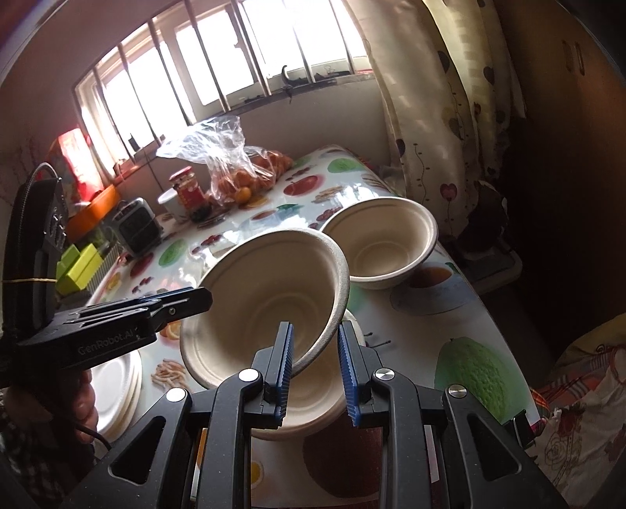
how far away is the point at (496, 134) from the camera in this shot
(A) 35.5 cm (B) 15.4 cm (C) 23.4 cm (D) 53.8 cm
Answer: D
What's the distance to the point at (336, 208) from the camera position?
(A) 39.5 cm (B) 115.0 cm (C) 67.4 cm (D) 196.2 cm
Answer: A
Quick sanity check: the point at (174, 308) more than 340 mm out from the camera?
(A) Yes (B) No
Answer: B
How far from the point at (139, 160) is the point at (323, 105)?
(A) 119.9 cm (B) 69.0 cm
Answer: B
